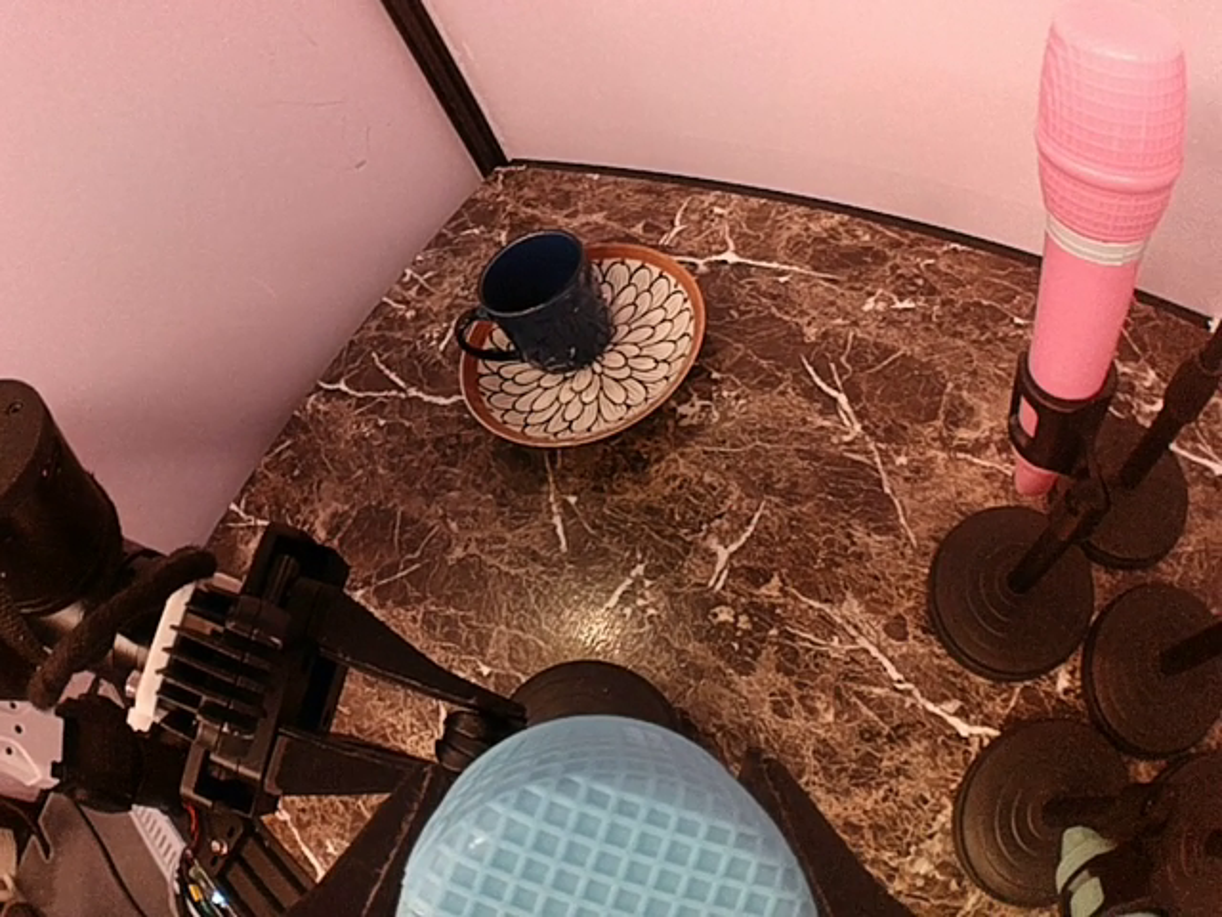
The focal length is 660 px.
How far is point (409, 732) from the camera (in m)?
0.429
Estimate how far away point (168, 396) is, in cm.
56.5
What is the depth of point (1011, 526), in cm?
34.8
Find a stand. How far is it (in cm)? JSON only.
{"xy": [1148, 635], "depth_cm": 28.3}
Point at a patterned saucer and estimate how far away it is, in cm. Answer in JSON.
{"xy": [527, 405], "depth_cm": 52.4}
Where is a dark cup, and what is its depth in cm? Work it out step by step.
Position in the image: (524, 276)
Opposite edges: (529, 362), (551, 232)
Size in pixels = sqrt((551 - 529)**2 + (362 - 232)**2) = 132 px
Actual size ~ 10.5 cm
Depth = focal length * actual size / size in pixels = 660 * 10.5 / 132 = 52.5 cm
